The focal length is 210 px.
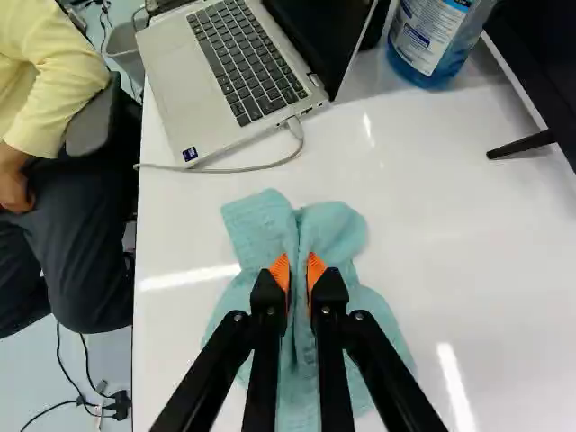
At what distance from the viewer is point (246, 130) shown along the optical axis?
0.285m

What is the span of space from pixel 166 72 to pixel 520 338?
1.847 feet

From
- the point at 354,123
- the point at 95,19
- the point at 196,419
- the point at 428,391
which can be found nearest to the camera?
the point at 196,419

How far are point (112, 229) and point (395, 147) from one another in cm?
60.5

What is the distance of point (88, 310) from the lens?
0.451 m

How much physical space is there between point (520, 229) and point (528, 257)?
3.1cm

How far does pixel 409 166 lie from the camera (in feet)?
0.863

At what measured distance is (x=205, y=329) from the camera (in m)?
0.218

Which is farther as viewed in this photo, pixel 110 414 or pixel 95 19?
pixel 95 19

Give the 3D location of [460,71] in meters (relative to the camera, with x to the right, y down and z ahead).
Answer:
(0.234, -0.218, 0.299)

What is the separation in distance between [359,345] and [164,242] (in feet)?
0.801

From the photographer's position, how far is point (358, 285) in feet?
0.709

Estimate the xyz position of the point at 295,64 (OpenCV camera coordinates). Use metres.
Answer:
(0.000, -0.233, 0.311)

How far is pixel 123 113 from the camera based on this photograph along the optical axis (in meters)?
0.521

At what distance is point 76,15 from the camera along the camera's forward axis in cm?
178.9

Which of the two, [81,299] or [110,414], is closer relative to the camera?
[81,299]

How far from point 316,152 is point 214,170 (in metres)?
0.134

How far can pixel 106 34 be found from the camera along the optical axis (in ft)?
5.503

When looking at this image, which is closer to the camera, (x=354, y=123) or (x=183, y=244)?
(x=183, y=244)

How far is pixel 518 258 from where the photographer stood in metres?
0.222

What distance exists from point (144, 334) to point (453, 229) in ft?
1.169

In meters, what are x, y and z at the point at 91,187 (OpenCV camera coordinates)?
(-0.466, -0.084, 0.483)

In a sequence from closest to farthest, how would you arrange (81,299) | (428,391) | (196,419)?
(196,419), (428,391), (81,299)
